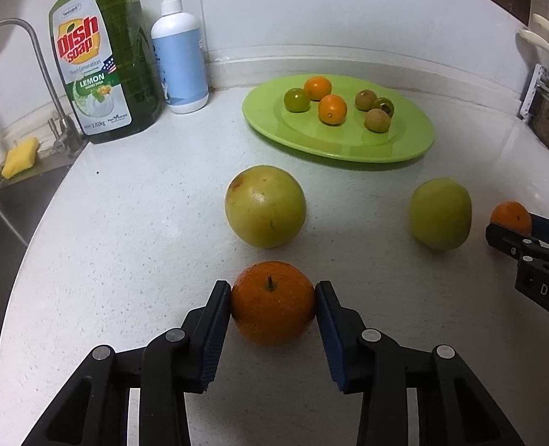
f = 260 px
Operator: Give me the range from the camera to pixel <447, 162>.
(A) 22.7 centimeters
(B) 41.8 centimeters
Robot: (A)
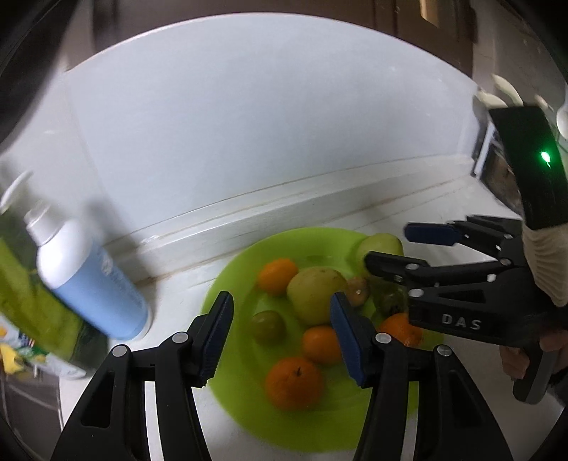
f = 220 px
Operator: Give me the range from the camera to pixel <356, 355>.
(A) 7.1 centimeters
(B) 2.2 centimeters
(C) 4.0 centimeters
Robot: (A)
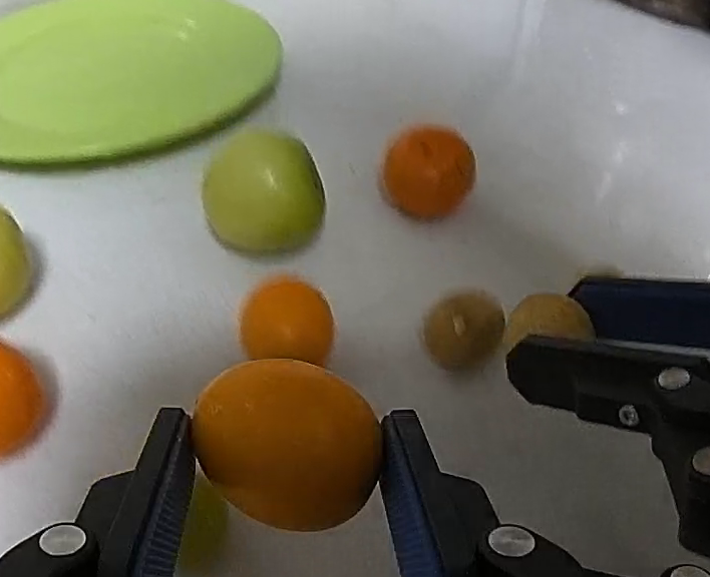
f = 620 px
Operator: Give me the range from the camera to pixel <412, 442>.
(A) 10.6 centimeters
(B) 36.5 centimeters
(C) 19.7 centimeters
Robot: (A)
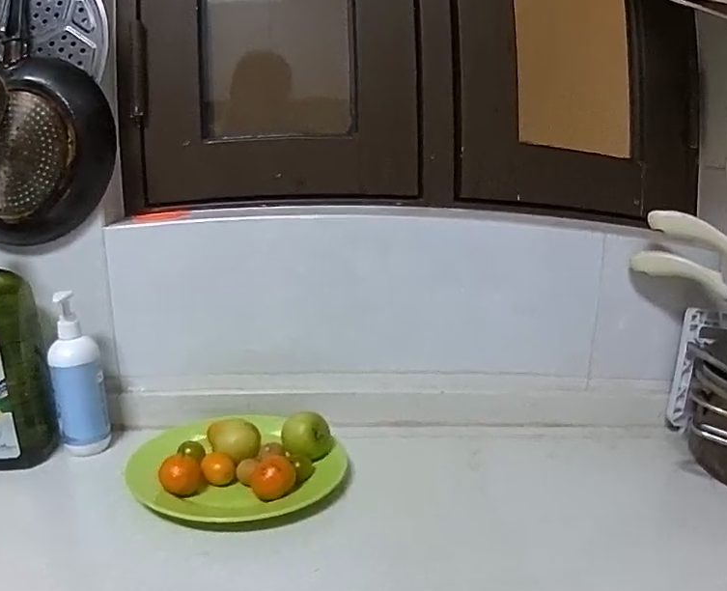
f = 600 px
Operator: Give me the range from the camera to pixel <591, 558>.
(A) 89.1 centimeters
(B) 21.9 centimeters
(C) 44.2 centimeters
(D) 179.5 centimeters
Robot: (C)
